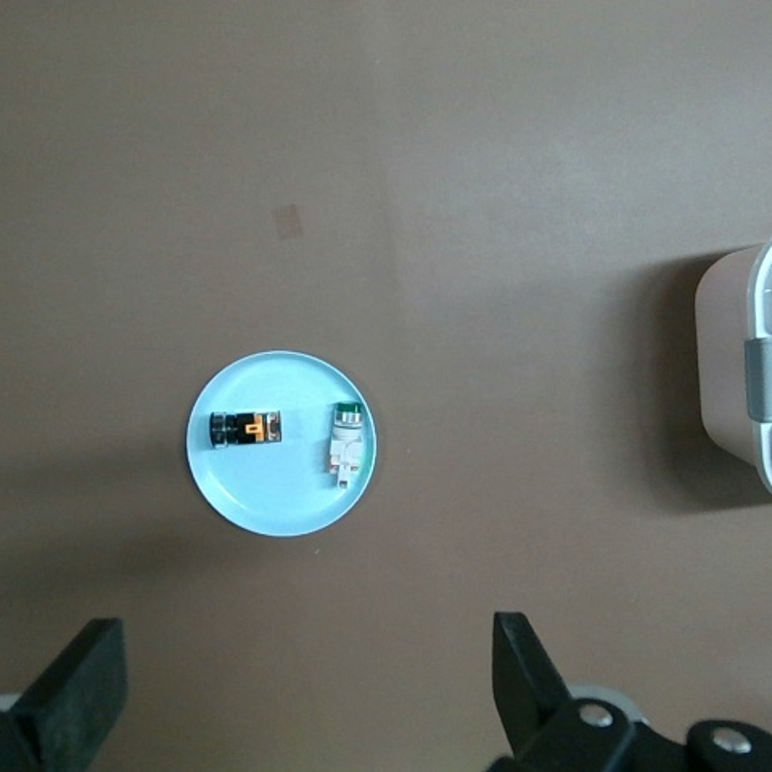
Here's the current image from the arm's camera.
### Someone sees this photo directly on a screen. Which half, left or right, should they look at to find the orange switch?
left

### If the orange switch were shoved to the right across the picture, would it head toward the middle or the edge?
the middle

